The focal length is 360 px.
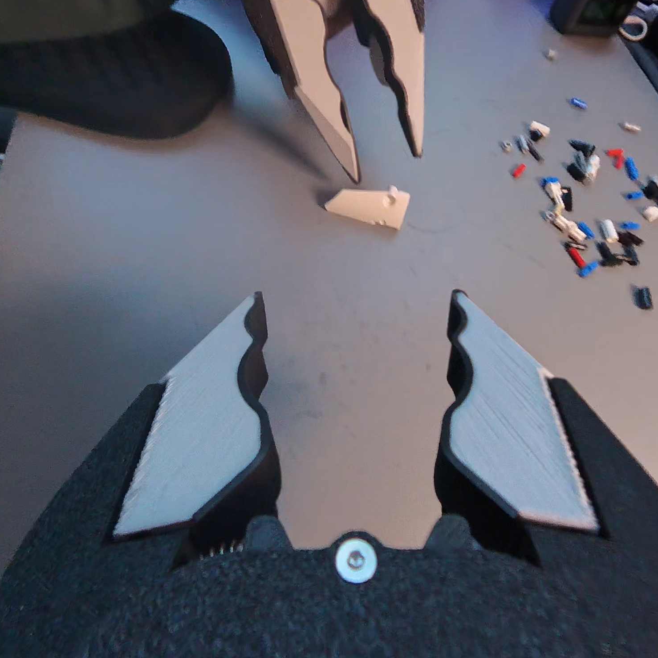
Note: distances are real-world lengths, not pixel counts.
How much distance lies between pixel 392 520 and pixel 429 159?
0.264 metres

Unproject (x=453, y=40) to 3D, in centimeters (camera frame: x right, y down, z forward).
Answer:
(12.9, -29.5, 35.7)

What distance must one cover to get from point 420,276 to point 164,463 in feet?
0.665

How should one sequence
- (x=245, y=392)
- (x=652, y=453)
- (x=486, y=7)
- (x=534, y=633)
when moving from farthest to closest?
(x=486, y=7)
(x=652, y=453)
(x=245, y=392)
(x=534, y=633)

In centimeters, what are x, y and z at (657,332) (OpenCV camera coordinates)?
(23.5, 0.3, 23.5)

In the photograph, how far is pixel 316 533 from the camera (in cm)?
17.5

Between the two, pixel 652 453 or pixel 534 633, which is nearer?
pixel 534 633

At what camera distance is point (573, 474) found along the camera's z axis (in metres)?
0.064

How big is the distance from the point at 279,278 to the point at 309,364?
2.38 inches

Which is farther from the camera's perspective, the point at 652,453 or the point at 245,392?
the point at 652,453

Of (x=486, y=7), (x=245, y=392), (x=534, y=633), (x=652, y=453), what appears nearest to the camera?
(x=534, y=633)

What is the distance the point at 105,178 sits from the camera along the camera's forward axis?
25.2 centimetres

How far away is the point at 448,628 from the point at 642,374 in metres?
0.264

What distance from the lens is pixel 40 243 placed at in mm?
229

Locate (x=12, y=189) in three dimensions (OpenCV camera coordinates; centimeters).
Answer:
(-19.5, -8.7, 24.3)

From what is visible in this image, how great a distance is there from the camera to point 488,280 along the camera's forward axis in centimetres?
24.3

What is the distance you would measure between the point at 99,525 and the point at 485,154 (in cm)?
34.1

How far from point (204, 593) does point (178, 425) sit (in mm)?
38

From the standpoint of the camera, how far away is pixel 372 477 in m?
0.187

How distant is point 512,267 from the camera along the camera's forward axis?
24.9 centimetres

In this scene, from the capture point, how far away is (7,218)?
0.234 meters

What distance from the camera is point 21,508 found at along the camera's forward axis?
0.174 meters
